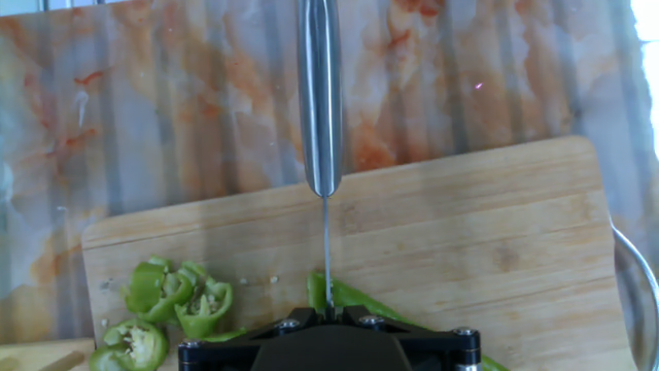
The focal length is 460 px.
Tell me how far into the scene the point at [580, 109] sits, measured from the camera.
12.7 in.
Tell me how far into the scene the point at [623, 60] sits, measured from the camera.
12.7 in.
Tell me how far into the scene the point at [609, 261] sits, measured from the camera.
11.7 in.
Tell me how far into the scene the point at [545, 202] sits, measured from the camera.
11.9 in.
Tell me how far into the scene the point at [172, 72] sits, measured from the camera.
12.8 in.
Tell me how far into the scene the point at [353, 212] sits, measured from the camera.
11.9 in.
